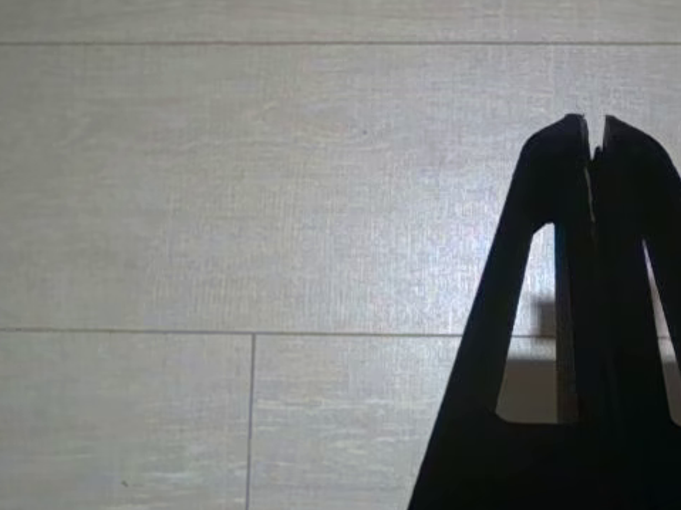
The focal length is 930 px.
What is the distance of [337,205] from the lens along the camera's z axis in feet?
2.04

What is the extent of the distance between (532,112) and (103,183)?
293 millimetres

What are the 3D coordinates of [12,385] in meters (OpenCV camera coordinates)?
(-0.211, 0.085, 0.663)

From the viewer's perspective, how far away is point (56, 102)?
0.67 m

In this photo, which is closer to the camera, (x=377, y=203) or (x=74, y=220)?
(x=377, y=203)

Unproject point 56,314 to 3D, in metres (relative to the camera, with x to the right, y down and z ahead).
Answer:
(-0.184, 0.038, 0.659)

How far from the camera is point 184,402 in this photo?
2.089 feet

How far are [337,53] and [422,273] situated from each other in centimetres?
16.1

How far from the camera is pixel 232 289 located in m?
0.63

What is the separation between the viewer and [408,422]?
60.6 centimetres

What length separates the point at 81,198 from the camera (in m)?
0.66

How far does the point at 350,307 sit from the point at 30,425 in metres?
0.22

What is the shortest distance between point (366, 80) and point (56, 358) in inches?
10.84

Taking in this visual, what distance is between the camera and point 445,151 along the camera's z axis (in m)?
0.61

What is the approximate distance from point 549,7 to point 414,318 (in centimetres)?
22.8

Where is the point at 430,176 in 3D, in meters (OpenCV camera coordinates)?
(0.061, -0.052, 0.613)

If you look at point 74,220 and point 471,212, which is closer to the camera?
point 471,212

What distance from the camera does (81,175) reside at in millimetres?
661

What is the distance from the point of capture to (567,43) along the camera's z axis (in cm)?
59.9

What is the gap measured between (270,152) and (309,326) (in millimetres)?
119
